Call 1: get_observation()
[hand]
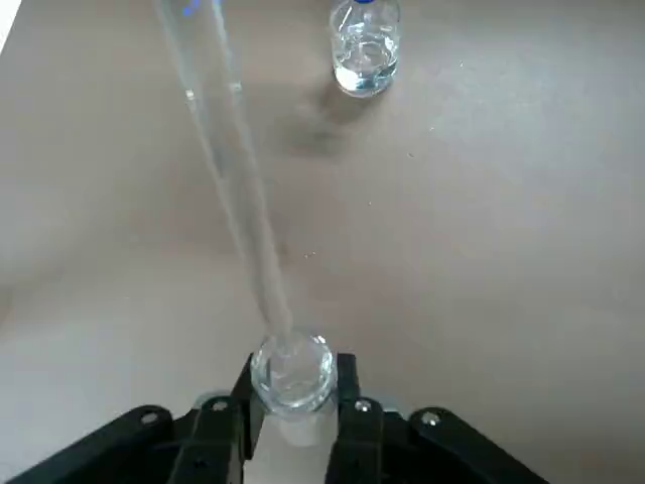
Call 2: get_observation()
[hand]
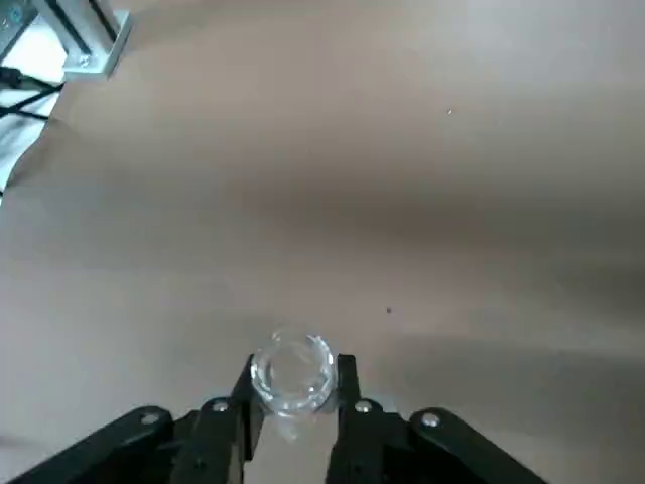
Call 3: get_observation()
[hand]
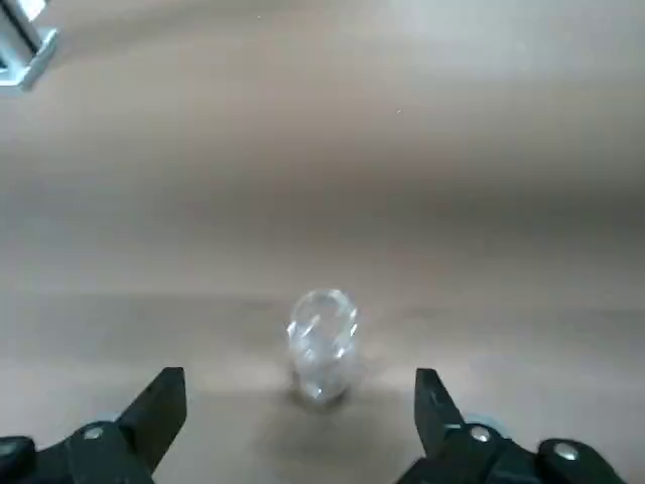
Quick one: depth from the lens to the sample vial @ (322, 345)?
20 centimeters
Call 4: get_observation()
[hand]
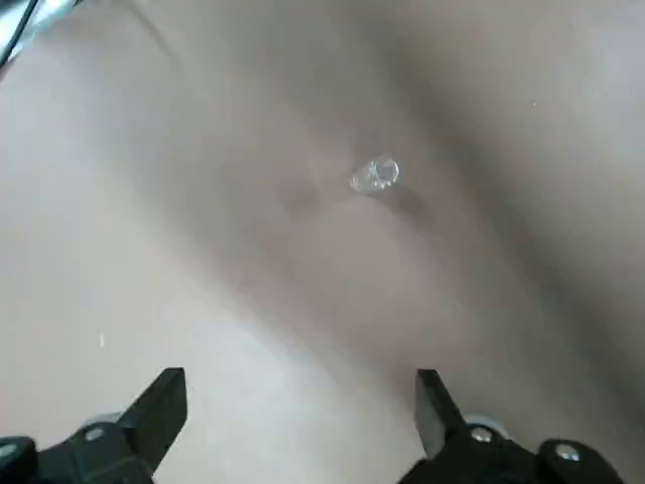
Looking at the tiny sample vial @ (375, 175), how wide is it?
3 centimeters
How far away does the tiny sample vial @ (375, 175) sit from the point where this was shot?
40 centimeters
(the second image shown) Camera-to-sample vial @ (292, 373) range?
13 centimeters
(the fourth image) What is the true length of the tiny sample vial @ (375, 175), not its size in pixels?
5 centimeters
